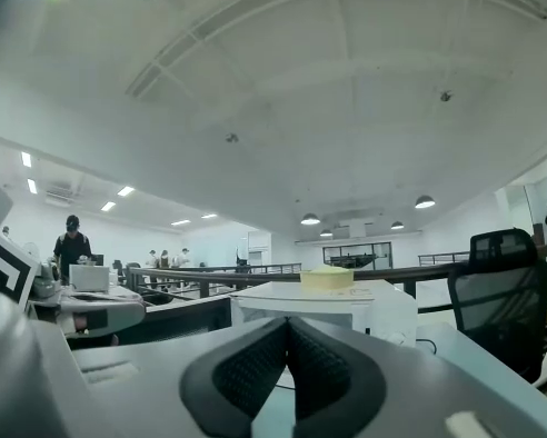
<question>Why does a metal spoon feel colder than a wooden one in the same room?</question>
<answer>Metal conducts heat away from your hand faster than wood does.</answer>
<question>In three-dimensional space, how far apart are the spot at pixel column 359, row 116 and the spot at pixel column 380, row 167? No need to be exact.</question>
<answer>approximately 1.8 m</answer>
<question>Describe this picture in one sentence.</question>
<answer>A wide-angle view from behind a dark two-fingered gripper shows a bright white office with desks, railings, a black mesh chair on the right and a few people in the background.</answer>
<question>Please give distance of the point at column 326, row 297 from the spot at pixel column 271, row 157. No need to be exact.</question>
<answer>approximately 4.1 m</answer>
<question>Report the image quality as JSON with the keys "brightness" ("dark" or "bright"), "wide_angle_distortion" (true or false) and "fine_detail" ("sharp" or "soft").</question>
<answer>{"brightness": "bright", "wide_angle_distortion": true, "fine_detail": "soft"}</answer>
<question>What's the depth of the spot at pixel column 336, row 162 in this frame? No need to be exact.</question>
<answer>approximately 4.1 m</answer>
